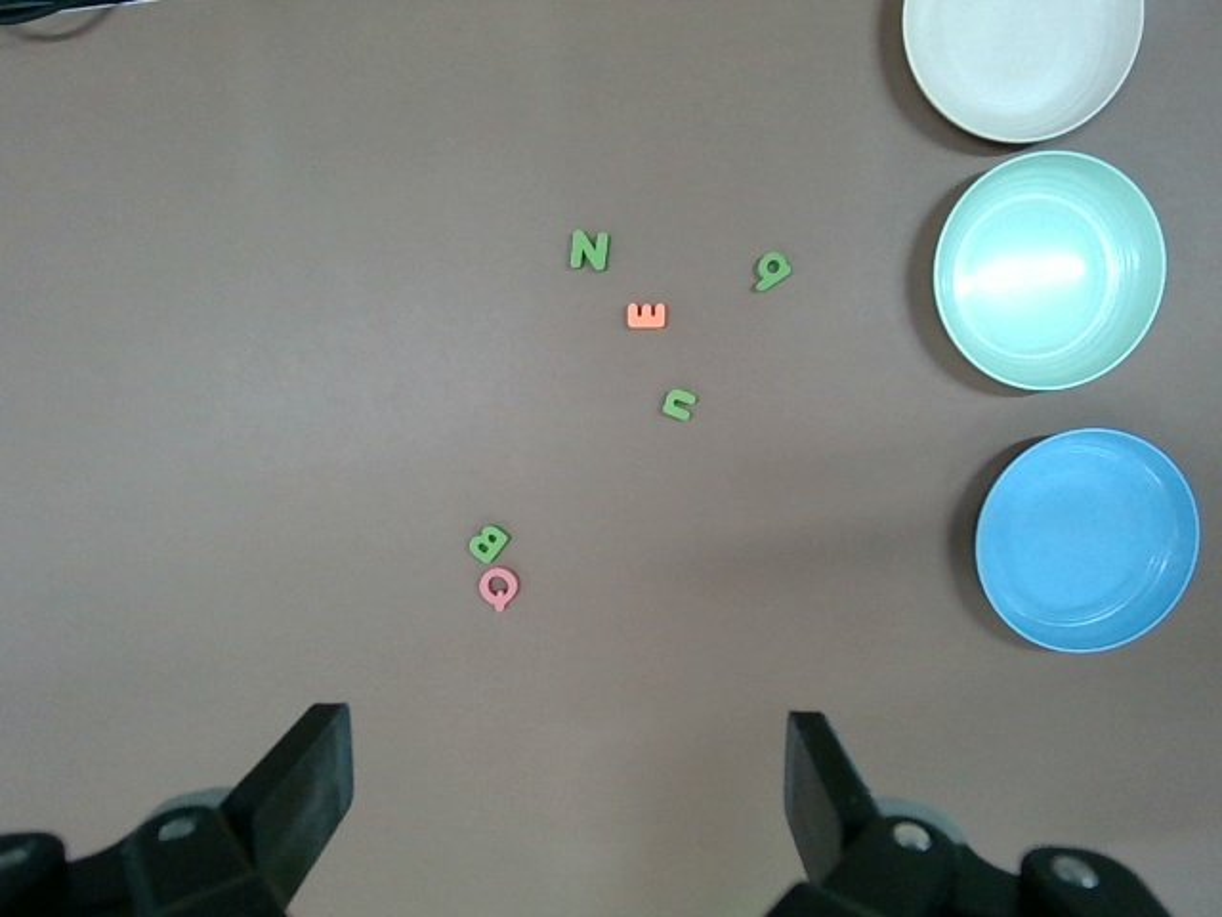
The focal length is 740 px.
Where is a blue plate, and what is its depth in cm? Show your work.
Pixel: (1089, 533)
Edge pixels: (1087, 430), (1087, 650)
Span in pixels = 650 - 430 = 220 px
Physical span ≈ 19.6 cm
Distance from the camera = focal length × physical span / span in pixels = 740 × 19.6 / 220 = 65.9 cm
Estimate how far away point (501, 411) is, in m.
0.645
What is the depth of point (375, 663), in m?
0.663
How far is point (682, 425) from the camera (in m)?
0.648
